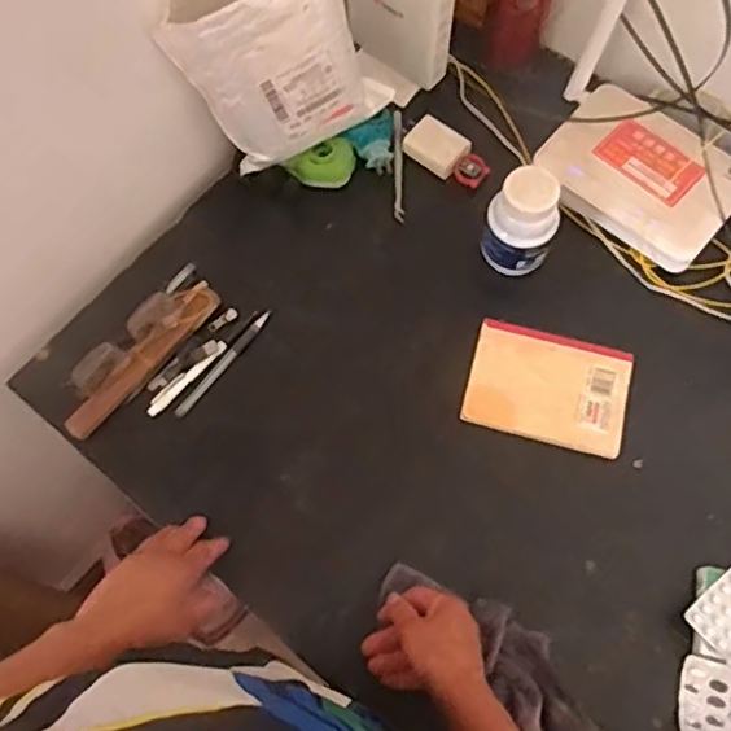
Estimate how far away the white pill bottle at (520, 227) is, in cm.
70.4
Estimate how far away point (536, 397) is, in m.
0.696
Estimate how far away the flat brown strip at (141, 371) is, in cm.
71.8
